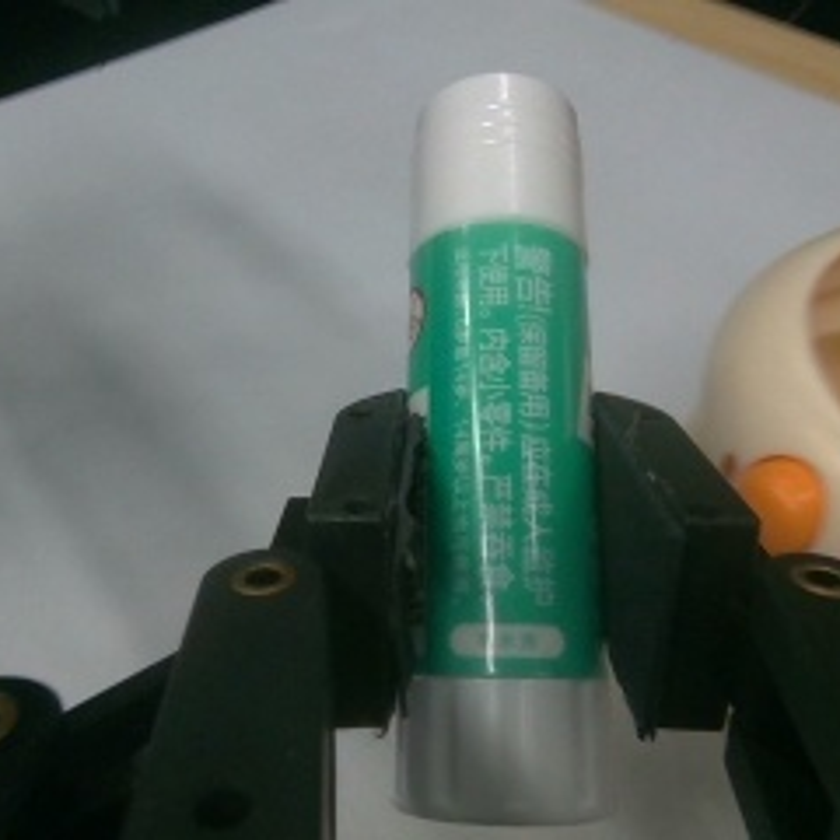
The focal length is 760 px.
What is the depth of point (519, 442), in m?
0.080
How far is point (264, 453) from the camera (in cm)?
24.6
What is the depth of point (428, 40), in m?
0.421
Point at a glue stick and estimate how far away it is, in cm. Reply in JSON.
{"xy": [509, 698], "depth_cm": 7.6}
